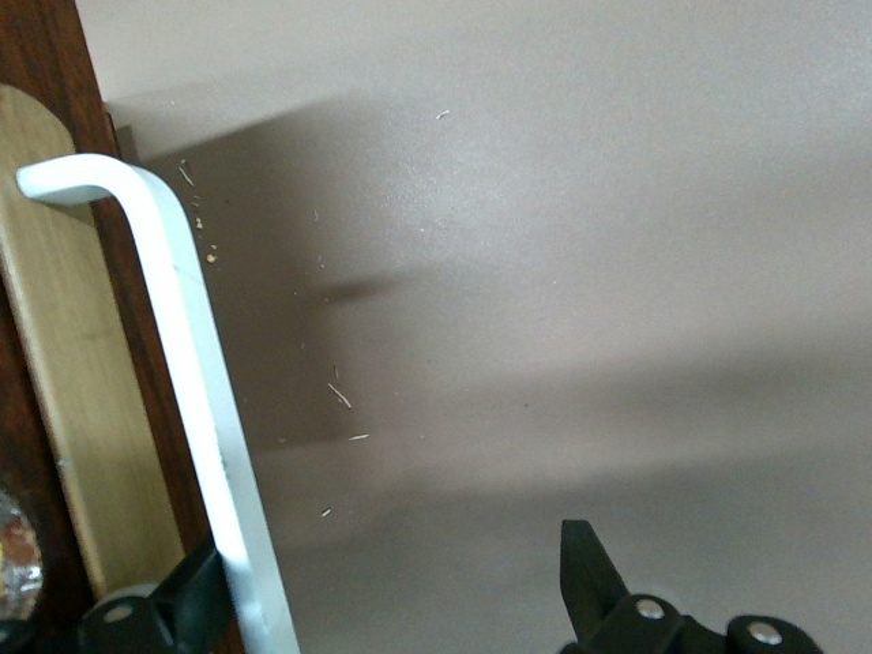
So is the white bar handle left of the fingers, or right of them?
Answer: left
